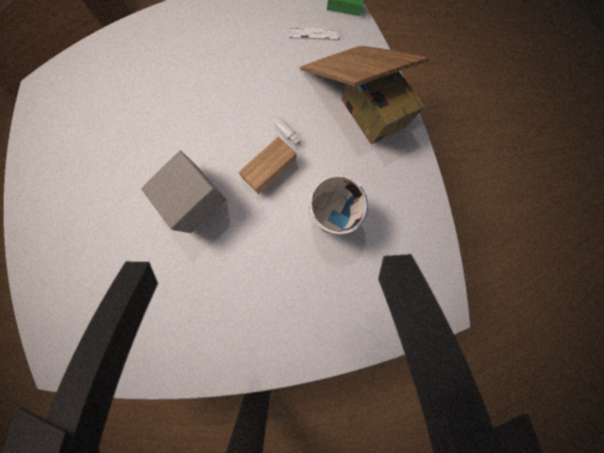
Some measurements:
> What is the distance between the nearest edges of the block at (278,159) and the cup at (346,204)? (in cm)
4.7
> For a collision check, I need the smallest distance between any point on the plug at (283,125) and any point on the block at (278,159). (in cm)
1.0
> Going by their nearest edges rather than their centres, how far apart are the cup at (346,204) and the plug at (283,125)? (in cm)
6.5
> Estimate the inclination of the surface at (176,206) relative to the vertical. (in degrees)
90
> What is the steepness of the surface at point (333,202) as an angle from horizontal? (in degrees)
0
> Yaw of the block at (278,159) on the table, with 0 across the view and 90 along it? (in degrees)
44
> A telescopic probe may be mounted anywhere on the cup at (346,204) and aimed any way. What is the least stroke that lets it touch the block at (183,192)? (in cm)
9.5
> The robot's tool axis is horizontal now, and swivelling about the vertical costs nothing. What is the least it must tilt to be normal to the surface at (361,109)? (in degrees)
0
